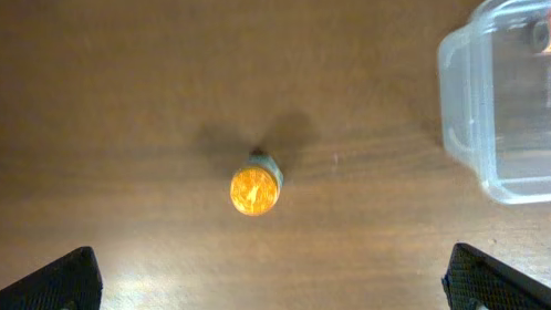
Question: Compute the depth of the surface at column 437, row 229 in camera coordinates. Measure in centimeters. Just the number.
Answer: 34

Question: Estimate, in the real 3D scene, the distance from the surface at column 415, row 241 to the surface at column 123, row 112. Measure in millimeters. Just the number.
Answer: 302

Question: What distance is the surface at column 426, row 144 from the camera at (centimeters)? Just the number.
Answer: 32

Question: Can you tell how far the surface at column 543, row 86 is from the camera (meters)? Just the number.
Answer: 0.31

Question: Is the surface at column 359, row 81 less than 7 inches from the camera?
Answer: nope

